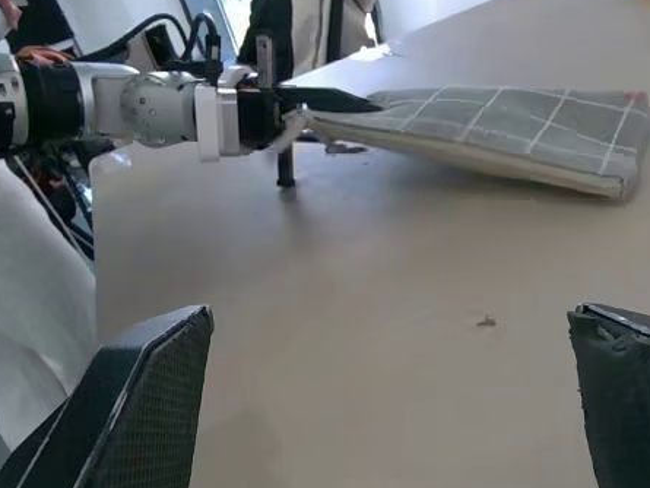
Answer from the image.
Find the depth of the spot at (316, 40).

The spot at (316, 40) sits about 126.5cm away.

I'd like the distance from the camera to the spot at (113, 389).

6.7cm.

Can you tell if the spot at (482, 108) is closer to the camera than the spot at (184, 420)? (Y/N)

N

